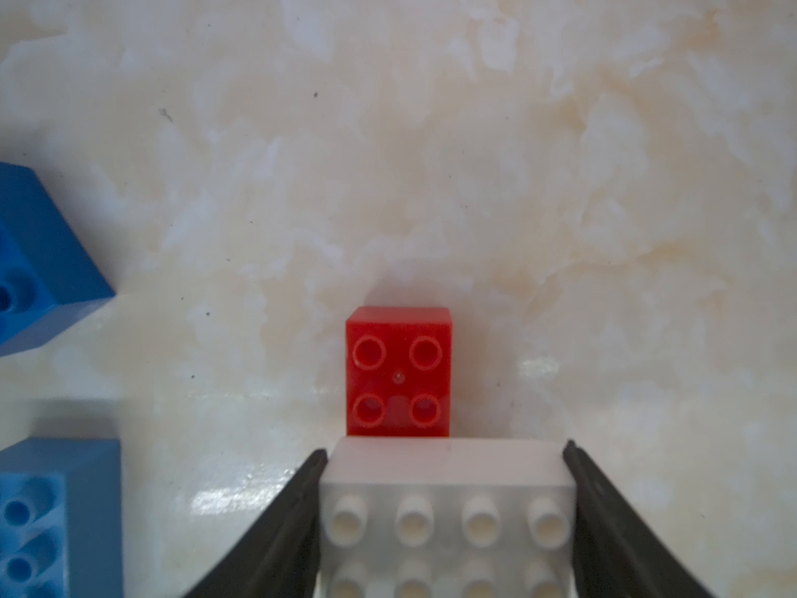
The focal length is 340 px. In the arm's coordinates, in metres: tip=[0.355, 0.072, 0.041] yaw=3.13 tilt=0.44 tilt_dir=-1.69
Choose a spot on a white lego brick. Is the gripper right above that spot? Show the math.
White lego brick: at (448, 515)
Where the gripper would land: (448, 477)
Offset right in the image ≈ -0.001 m
Offset up in the image ≈ 0.004 m
Image right, in the arm's axes = (cos(yaw), sin(yaw)) = (cos(3.13), sin(3.13)) = (-1.000, 0.012)
Image up, in the arm's axes = (-sin(yaw), cos(yaw)) = (-0.012, -1.000)
Move = offset right · image right + offset up · image up = -0.001 · (-1.000, 0.012) + 0.004 · (-0.012, -1.000) = (0.001, -0.004) m
New position = tip + move = (0.355, 0.072) + (0.001, -0.004) = (0.356, 0.068) m
Length of the move = √(0.001² + (-0.004)²) = 0.004 m
Lined up (within 0.02 m)? 0.004 < 0.02, so yes
